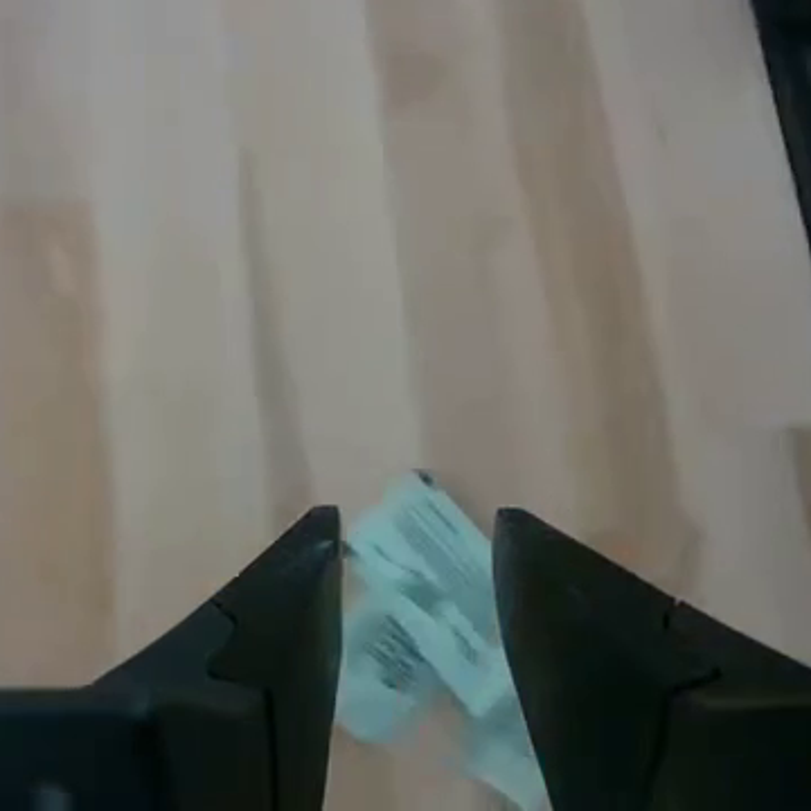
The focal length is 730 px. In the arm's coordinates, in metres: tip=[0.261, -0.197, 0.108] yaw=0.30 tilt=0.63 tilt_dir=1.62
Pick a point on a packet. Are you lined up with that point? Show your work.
Packet: pixel (413, 609)
Where the gripper would land if lowered straight down: (326, 568)
Error right in the image: about 0.024 m
Error up in the image: about -0.012 m
Image right, in the arm's axes = (cos(yaw), sin(yaw)) = (cos(0.30), sin(0.30)) = (0.955, 0.296)
Image up, in the arm's axes = (-sin(yaw), cos(yaw)) = (-0.296, 0.955)
Move = error right * image right + error up * image up = 0.024 * (0.955, 0.296) + (-0.012) * (-0.296, 0.955) = (0.026, -0.004) m
New position = tip + move = (0.261, -0.197) + (0.026, -0.004) = (0.287, -0.201) m
Distance to move = sqrt(0.026^2 + (-0.004)^2) = 0.026 m
Lined up (within 0.02 m)? 0.026 >= 0.02, so no
